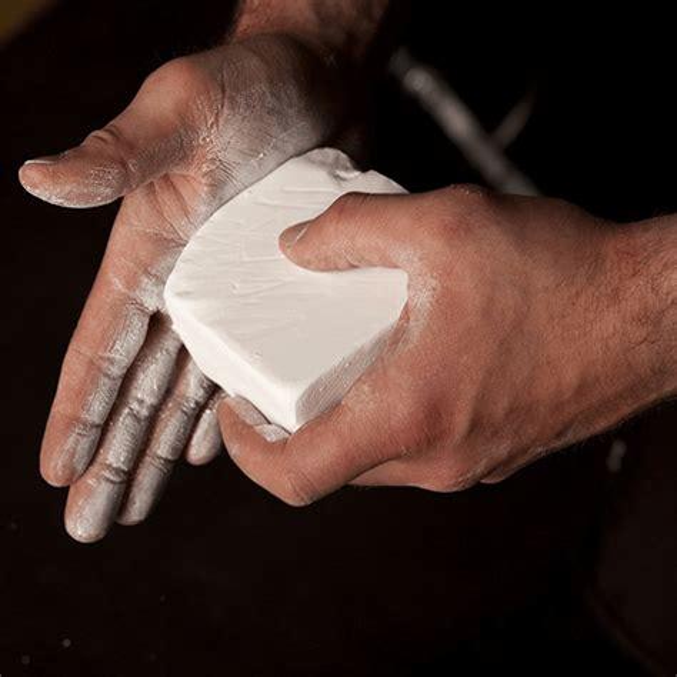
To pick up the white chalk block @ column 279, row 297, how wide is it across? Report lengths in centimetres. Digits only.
7
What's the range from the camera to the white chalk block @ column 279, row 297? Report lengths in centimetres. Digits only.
60
